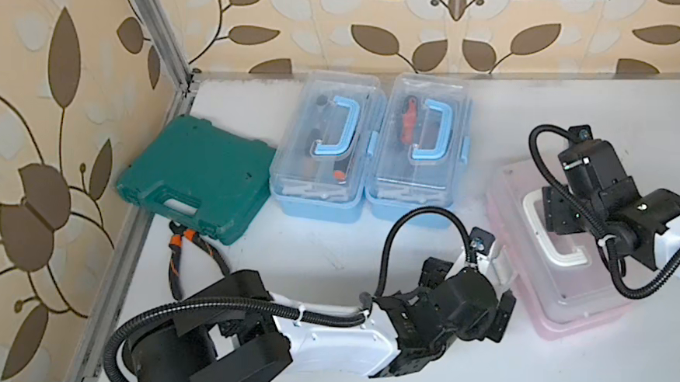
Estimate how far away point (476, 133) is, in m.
1.16
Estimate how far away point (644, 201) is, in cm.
63.5
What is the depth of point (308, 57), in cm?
122.3
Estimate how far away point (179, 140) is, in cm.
106.9
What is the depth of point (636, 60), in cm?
123.8
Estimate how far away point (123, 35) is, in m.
1.04
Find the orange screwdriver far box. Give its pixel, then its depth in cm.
(408, 121), 105.0 cm
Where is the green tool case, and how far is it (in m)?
(221, 177), 1.003 m
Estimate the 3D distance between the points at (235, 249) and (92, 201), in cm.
24.7
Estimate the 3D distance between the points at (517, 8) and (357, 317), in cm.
75.5
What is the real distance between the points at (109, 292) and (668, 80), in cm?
115.8
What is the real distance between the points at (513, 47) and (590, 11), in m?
0.17
